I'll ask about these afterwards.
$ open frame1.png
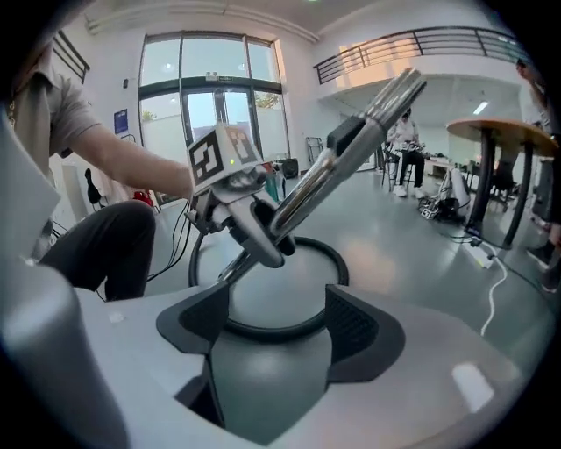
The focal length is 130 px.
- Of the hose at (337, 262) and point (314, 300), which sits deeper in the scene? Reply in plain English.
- Measured from the camera, the farther of the hose at (337, 262) and point (314, 300) is the hose at (337, 262).
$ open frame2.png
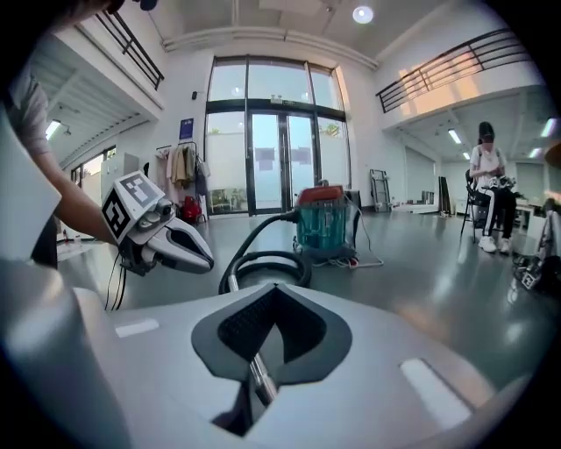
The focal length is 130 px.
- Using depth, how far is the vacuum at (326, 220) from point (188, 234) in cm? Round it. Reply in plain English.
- A straight line from the vacuum at (326, 220) to point (188, 234) would be 61cm long.
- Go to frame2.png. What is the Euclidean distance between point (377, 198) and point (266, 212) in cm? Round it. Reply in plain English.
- The actual distance between point (377, 198) and point (266, 212) is close to 285cm.
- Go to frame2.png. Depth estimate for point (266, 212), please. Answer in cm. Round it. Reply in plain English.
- The photo places point (266, 212) at a depth of 298cm.
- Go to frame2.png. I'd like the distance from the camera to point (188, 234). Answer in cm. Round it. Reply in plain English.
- The z-distance from the camera to point (188, 234) is 21cm.
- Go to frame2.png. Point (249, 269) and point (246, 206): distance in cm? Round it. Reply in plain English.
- distance from point (249, 269) to point (246, 206) is roughly 236cm
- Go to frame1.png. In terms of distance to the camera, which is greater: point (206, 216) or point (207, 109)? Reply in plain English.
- Between point (206, 216) and point (207, 109), the more distant from the lens is point (207, 109).
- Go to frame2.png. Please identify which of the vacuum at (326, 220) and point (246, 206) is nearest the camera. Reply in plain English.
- Comparing the vacuum at (326, 220) and point (246, 206), the smaller distance from the camera belongs to the vacuum at (326, 220).
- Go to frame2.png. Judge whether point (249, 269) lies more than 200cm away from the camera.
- no
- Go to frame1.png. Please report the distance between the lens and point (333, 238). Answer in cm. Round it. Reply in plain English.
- In camera coordinates, point (333, 238) has a depth of 71cm.
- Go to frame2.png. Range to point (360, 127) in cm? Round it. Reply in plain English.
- Along the camera's viewing axis, point (360, 127) is 266cm out.
